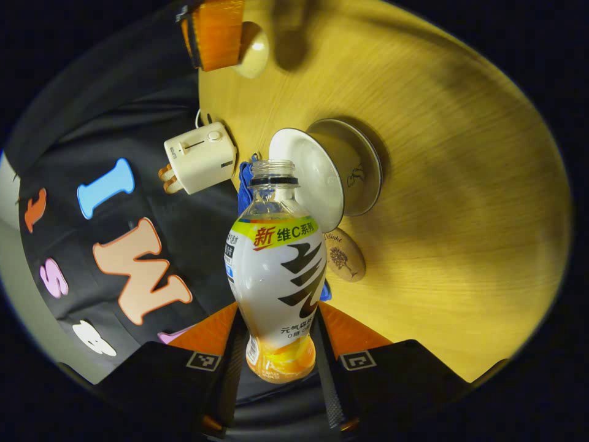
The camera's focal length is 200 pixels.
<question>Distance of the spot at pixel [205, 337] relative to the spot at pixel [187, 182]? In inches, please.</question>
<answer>roughly 18.8 in</answer>
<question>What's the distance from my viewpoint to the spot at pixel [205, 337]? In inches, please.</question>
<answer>roughly 3.0 in</answer>
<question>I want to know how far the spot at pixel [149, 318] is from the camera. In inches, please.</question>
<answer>roughly 18.5 in</answer>
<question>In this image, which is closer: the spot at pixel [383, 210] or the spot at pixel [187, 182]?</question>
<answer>the spot at pixel [383, 210]</answer>
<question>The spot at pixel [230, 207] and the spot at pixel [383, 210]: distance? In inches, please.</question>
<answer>roughly 23.9 in</answer>
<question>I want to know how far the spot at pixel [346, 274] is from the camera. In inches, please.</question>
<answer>roughly 9.9 in</answer>
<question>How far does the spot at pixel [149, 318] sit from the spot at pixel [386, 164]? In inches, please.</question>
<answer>roughly 31.5 in</answer>
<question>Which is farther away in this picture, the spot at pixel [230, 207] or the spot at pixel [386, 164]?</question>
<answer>the spot at pixel [230, 207]</answer>
